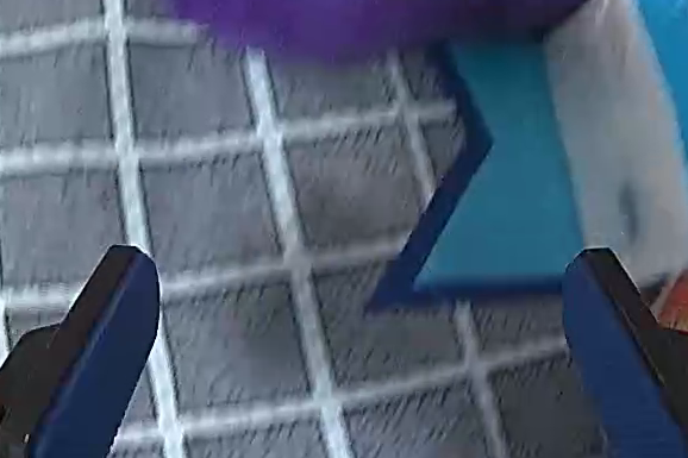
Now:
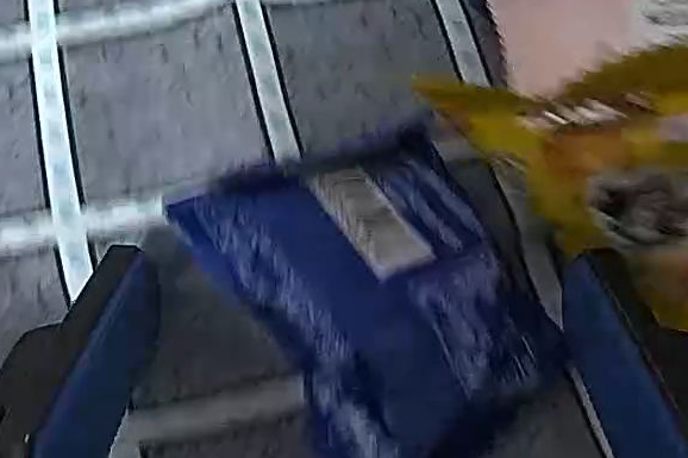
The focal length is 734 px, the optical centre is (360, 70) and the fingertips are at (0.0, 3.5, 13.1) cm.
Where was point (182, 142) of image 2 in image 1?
out of view
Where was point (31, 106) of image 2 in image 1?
[324, 456]
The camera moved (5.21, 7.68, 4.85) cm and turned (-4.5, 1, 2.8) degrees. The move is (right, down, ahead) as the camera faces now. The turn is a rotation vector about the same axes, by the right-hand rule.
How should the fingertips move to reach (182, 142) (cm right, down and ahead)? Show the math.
Same point in image 1: out of view, so can't triangulate
Estimated depth: about 12.3 cm
Right of the camera = (x - centre x) * depth / focal length = (182 - 360) * 12.3 / 734 = -3.0 cm
Down from the camera = (y - centre y) * depth / focal length = (142 - 70) * 12.3 / 734 = 1.2 cm
From the fingertips = (right, down, depth) - fingertips = (-3.0, 1.2, 12.3) - (0.0, 3.5, 13.1) = (-3.0, -2.3, -0.8) cm
Between the fingers? no
